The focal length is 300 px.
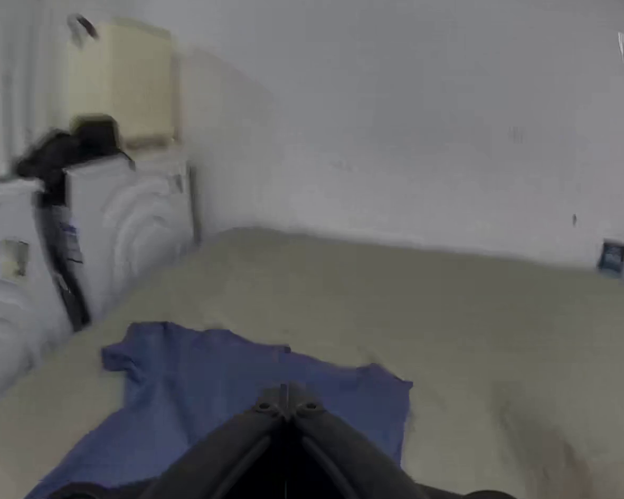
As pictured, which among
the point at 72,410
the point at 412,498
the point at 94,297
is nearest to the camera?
the point at 412,498

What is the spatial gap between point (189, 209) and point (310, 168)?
19.63 inches

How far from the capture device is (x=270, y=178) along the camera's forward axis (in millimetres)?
1147

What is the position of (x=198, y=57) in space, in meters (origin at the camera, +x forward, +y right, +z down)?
(1.010, -0.447, -0.796)

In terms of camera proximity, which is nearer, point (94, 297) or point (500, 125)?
point (94, 297)

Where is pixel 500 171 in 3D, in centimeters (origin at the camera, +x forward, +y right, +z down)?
(94.5, 69.2, -28.9)

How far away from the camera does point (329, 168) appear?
1.09 m

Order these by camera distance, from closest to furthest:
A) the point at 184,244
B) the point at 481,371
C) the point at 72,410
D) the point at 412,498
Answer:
the point at 412,498 < the point at 72,410 < the point at 481,371 < the point at 184,244

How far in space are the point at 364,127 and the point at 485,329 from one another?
2.524 feet

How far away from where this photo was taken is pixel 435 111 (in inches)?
36.54

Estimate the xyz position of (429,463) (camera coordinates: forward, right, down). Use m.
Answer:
(0.304, 0.158, 0.273)

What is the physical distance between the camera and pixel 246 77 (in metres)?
1.01

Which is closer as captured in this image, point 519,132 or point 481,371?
point 481,371

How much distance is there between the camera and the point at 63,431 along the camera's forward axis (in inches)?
11.17

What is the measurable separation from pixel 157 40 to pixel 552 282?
5.382ft

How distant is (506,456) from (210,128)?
132.6cm

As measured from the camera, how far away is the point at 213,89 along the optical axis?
3.456ft

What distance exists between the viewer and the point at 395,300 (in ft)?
2.24

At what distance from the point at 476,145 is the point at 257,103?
2.683 ft

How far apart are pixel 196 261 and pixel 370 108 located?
780 millimetres

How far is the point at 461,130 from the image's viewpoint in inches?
36.61

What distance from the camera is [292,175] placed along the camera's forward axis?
1.12 meters

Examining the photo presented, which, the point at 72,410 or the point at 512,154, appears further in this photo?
the point at 512,154
